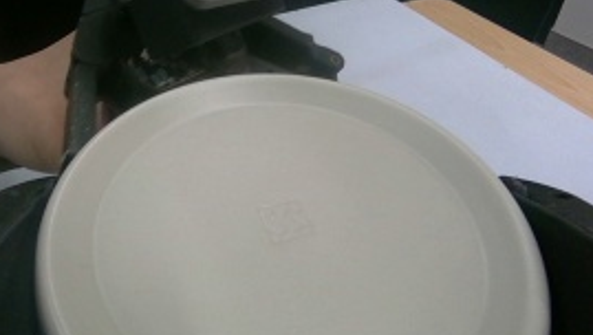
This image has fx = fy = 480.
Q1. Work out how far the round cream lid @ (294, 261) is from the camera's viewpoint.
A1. 73 mm.

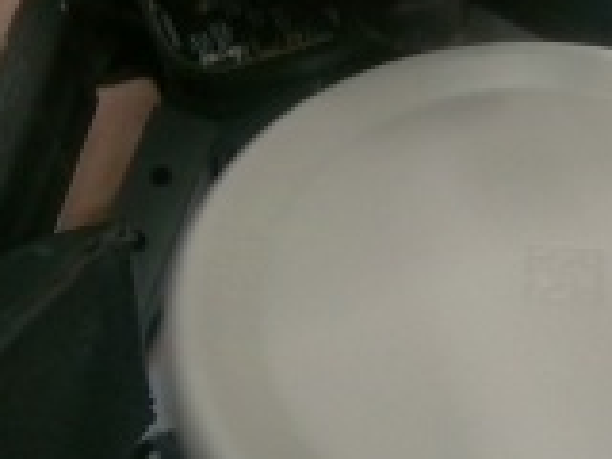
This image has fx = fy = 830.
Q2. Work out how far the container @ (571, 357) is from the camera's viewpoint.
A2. 72 mm.

